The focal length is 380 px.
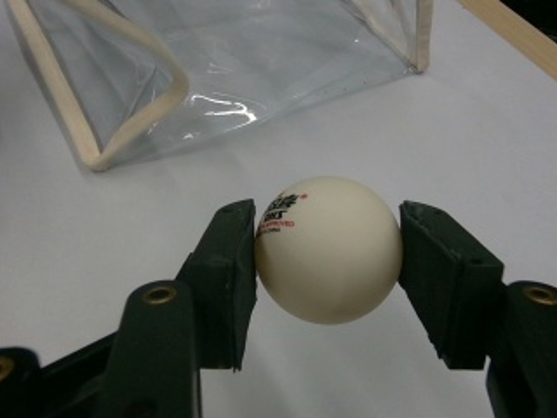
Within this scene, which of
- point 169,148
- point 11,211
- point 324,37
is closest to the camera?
point 11,211

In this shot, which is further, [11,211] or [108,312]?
[11,211]

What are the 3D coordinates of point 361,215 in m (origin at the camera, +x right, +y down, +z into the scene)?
(0.019, 0.001, 0.085)

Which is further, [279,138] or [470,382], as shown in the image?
[279,138]

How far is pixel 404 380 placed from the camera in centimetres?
16.6

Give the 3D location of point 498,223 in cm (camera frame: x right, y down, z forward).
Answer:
(13.2, 0.9, 21.9)

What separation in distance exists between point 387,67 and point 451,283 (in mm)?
256

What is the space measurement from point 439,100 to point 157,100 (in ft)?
0.66

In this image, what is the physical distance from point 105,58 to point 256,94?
0.336ft

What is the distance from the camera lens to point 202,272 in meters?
0.07

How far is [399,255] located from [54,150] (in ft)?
0.65

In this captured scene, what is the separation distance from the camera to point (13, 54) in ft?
0.81

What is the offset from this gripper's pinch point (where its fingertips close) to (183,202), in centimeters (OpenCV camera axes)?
(-6.4, -1.0, 9.1)

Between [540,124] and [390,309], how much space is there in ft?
0.66

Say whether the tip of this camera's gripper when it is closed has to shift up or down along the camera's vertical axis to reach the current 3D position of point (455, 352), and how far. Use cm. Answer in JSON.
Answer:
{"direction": "down", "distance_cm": 2.2}

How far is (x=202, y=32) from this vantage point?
11.17 inches

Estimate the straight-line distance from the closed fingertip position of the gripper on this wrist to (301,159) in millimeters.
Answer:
122

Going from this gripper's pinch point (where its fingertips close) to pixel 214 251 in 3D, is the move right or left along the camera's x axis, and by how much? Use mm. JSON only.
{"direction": "left", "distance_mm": 27}

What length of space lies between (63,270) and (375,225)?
153 millimetres

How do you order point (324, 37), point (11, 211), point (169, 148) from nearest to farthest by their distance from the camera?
point (11, 211), point (169, 148), point (324, 37)

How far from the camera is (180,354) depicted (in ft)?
0.18

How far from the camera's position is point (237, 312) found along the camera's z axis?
7.5 cm

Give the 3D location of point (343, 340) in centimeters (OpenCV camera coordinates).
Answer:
(3.0, 6.1, 17.3)

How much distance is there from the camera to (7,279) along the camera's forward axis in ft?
0.56

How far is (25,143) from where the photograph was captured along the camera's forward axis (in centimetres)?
21.2

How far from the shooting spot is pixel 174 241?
0.626 feet

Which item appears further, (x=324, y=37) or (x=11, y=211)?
(x=324, y=37)
